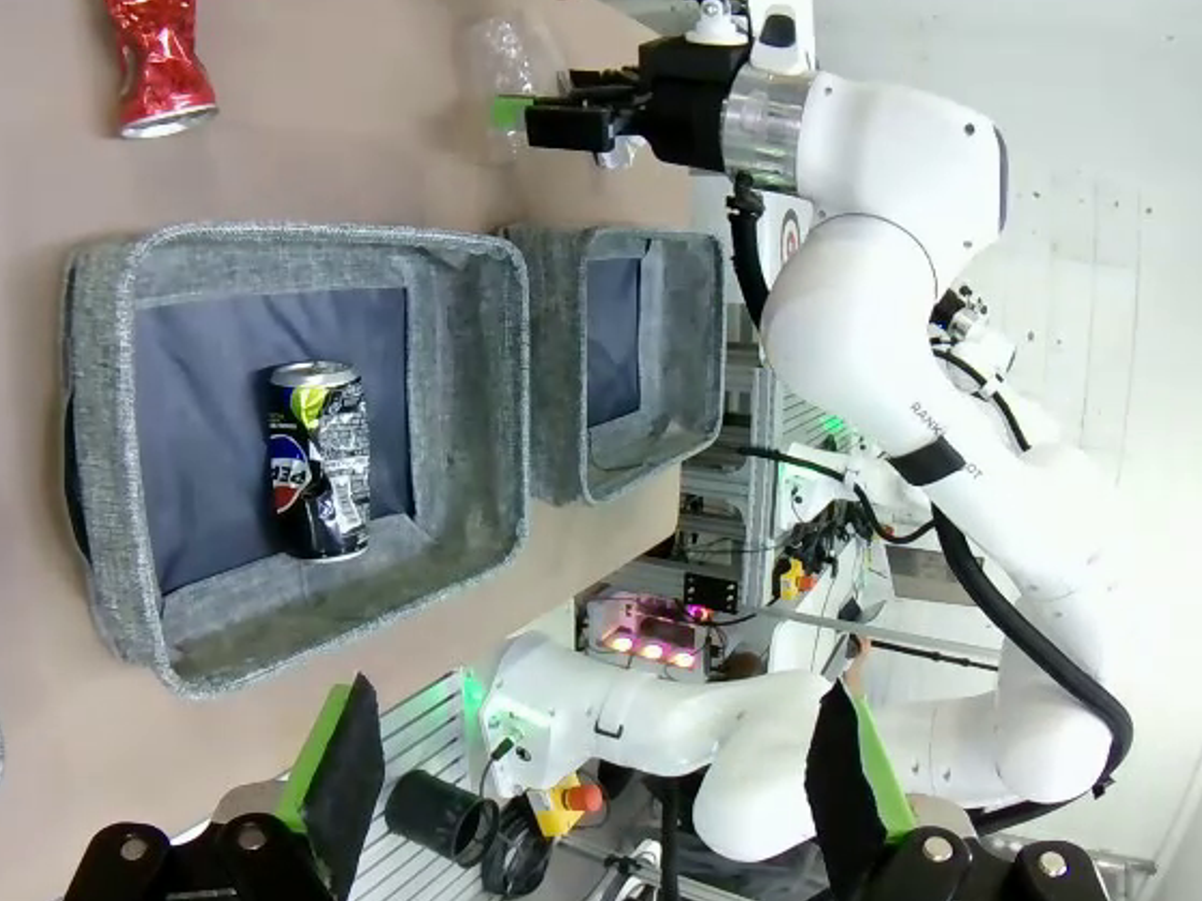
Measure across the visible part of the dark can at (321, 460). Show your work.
True size ≈ 5.9 cm
Endpoints: (269, 463), (368, 459)
Size in the image = √((368 - 269)² + (463 - 459)²) = 99 px
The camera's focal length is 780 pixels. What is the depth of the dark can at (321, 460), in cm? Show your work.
Distance from the camera = focal length × true size / size in the image = 780 × 5.9 / 99 = 46.5 cm
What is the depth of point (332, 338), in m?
0.47
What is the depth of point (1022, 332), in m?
2.65
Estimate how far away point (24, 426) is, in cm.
31.5
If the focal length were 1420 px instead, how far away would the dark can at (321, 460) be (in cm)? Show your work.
Distance from the camera = focal length × true size / size in the image = 1420 × 5.9 / 99 = 84.6 cm
